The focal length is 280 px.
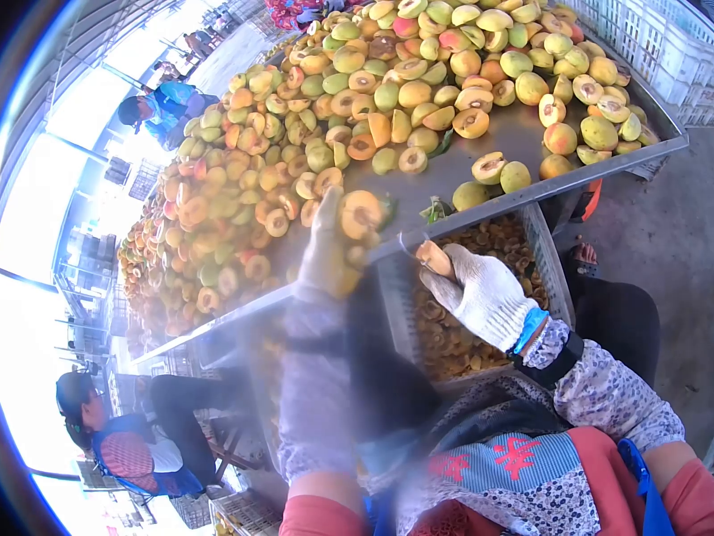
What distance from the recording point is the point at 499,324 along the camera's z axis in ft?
0.77

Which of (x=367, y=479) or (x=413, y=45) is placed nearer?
(x=367, y=479)

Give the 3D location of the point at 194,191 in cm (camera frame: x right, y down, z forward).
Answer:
(-39.9, -18.0, 56.1)

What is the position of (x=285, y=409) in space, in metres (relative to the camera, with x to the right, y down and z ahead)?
(-0.092, 0.169, 0.293)

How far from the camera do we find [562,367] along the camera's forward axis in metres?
0.20

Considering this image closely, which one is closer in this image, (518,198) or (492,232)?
(518,198)

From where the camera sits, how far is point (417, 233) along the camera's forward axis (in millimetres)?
419

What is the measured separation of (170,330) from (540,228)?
39.13 inches

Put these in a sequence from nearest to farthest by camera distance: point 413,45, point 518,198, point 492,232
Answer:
point 518,198, point 413,45, point 492,232

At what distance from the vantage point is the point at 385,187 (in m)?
0.48

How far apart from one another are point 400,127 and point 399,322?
375mm

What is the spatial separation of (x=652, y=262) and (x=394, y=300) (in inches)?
26.75

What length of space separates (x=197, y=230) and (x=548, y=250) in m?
0.78

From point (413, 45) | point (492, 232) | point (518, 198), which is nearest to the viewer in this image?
point (518, 198)

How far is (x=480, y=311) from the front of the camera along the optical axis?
0.816 feet

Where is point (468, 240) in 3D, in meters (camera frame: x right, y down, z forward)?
(0.271, -0.070, 0.631)

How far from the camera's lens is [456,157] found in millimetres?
425

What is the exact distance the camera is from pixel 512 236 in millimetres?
617

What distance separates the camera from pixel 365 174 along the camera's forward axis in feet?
1.68

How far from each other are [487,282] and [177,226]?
0.75m

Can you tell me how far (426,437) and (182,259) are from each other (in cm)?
70.0

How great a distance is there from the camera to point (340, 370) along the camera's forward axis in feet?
1.03
